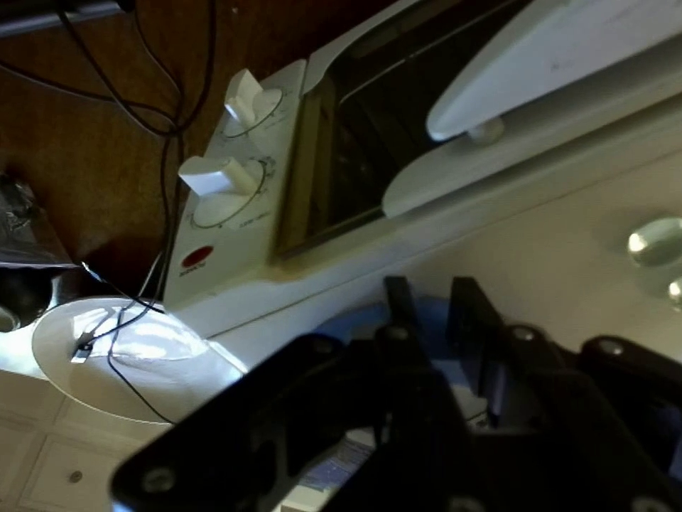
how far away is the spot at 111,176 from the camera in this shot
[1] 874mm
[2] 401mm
2
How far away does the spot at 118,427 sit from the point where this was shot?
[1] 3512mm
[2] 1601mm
2
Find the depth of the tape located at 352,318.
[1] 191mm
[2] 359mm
1
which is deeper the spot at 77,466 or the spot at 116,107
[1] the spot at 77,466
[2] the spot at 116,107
1
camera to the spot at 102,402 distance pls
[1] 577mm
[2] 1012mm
1
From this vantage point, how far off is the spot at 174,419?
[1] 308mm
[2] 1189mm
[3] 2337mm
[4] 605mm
4
